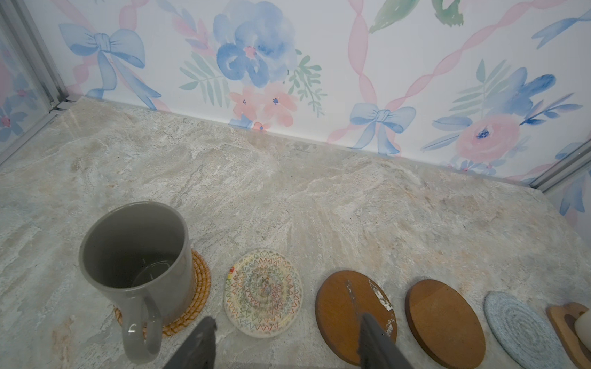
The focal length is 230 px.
how far the spot at pixel 338,224 from the spot at pixel 347,38
In millimeters, please. No need to be exact. Answer: 313
Tell me: the spot at pixel 312,350 or the spot at pixel 135,342, which is nearer the camera? Answer: spot at pixel 135,342
I'm trying to figure out if the spot at pixel 400,368 or the spot at pixel 338,224 is closer to the camera. Which? Answer: spot at pixel 400,368
Tell me how far into the scene the spot at pixel 464,240 sits, measured from the camera. In millimeters, please. No need to be exact. Answer: 459
